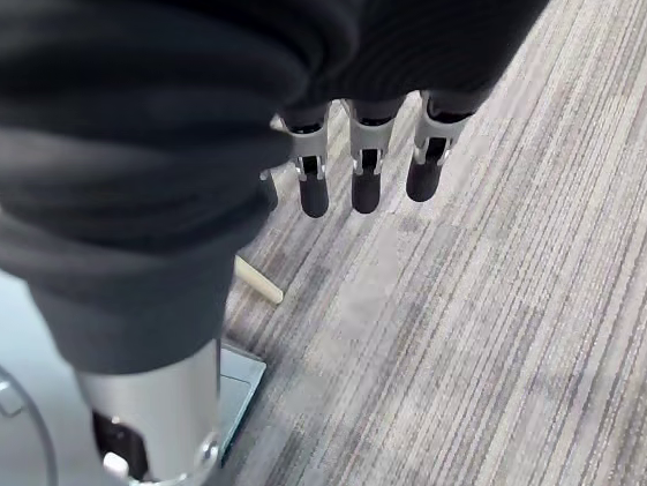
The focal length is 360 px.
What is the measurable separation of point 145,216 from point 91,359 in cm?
2.9

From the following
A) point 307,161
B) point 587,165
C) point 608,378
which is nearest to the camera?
point 307,161

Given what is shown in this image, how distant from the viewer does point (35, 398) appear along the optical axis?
0.28m

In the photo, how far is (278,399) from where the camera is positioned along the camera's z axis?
487mm

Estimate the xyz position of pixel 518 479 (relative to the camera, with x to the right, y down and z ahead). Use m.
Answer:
(0.179, 0.218, 0.332)

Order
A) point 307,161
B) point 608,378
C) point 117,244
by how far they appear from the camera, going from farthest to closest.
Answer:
point 608,378 → point 307,161 → point 117,244

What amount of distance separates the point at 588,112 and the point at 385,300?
0.36 metres

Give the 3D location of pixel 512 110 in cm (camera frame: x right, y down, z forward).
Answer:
(28.2, -19.7, 57.5)

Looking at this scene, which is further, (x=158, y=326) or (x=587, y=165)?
(x=587, y=165)

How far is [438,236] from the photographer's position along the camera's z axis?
51.1 cm

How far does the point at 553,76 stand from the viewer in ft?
1.88

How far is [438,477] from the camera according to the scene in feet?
1.18

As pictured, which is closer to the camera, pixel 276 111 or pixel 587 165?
pixel 276 111

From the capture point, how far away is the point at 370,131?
148 millimetres

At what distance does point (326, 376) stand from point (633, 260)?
36.1cm

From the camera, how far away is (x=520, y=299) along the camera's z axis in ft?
1.37

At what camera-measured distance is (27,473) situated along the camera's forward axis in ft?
0.91

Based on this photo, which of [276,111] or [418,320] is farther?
[418,320]

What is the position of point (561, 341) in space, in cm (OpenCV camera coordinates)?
(24.1, 10.0, 37.8)

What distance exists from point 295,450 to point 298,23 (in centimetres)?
48.1

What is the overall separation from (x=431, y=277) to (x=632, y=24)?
0.47 m

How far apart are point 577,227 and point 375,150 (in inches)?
15.06

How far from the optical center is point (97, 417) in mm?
67
